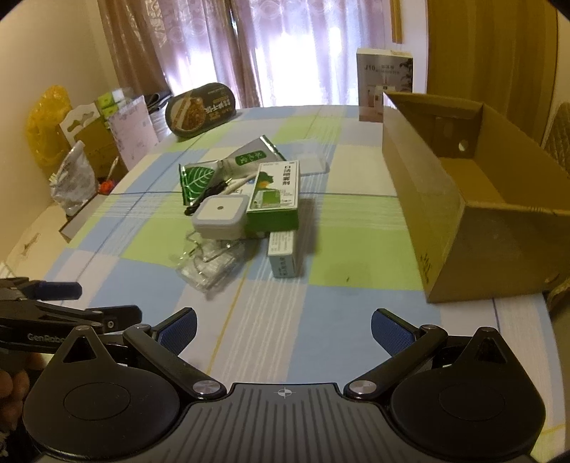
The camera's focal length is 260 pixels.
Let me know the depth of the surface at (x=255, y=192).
311mm

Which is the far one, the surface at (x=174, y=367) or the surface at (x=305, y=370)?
the surface at (x=305, y=370)

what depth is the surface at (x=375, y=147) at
486mm

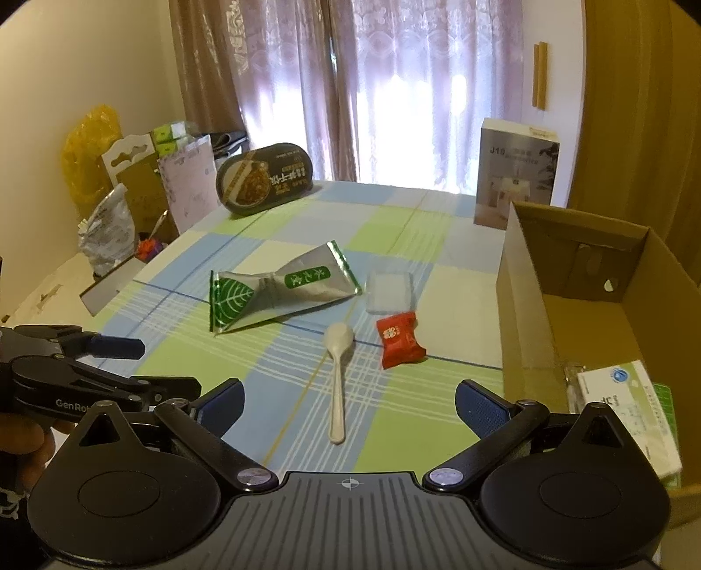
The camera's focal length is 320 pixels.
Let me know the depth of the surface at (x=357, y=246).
511mm

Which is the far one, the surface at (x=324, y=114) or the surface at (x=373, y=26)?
the surface at (x=324, y=114)

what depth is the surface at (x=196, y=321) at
407mm

